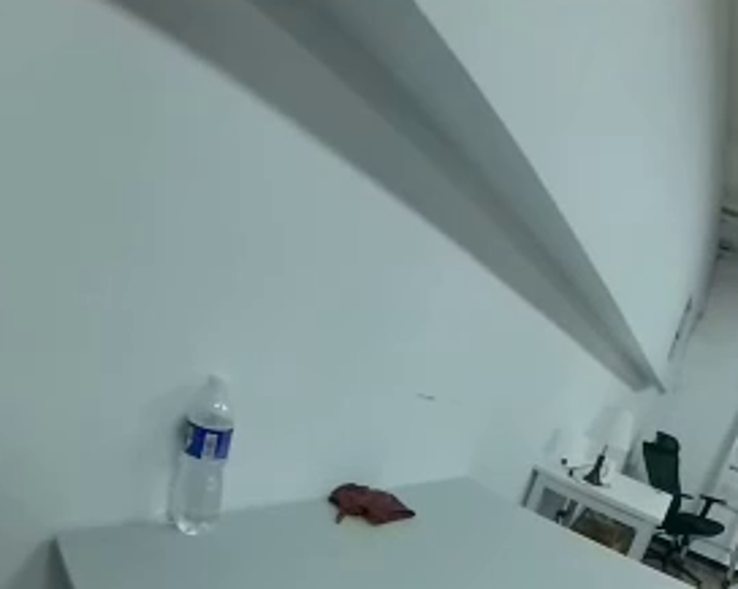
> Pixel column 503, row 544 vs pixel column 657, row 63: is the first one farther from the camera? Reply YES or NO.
NO.
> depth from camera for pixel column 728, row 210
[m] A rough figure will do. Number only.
2.6
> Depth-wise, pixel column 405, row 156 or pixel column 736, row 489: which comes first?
pixel column 405, row 156
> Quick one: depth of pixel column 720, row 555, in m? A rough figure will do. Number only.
2.1
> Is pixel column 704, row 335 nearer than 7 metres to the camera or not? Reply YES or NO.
YES.
